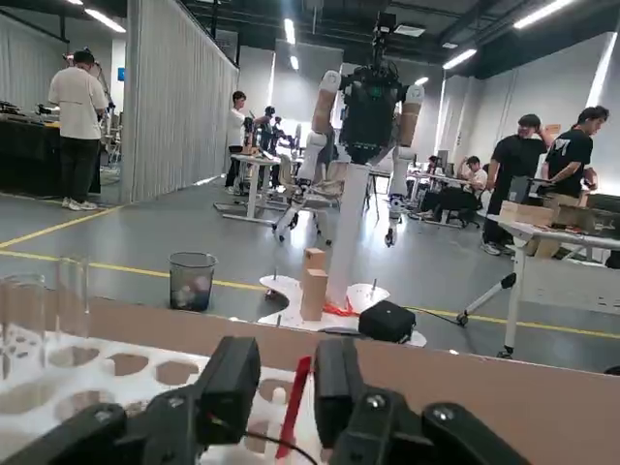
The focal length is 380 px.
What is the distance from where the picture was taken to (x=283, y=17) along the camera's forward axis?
6691 millimetres

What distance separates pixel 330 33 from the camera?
677.1cm

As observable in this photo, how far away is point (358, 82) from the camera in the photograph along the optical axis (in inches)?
70.96

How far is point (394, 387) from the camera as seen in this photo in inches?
14.91

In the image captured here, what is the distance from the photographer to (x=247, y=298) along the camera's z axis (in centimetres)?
235.5

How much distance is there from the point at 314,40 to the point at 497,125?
3687 mm

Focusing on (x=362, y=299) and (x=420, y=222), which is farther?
(x=420, y=222)

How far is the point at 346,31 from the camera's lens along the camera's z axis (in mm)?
6769

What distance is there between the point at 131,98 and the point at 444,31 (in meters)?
5.446

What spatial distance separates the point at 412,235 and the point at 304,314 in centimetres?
351.8

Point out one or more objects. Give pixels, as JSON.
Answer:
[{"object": "thin red stick", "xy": [295, 406]}]

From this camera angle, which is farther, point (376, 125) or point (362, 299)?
point (362, 299)

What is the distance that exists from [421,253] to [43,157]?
163.92 inches

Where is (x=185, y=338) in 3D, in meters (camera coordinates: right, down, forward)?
(-0.139, 0.111, 0.408)

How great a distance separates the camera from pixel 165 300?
216.8cm

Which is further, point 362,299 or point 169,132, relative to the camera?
point 169,132

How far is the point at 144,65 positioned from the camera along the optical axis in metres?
4.309

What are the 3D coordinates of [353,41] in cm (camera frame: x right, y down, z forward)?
(73.2, -357.0, 680.7)
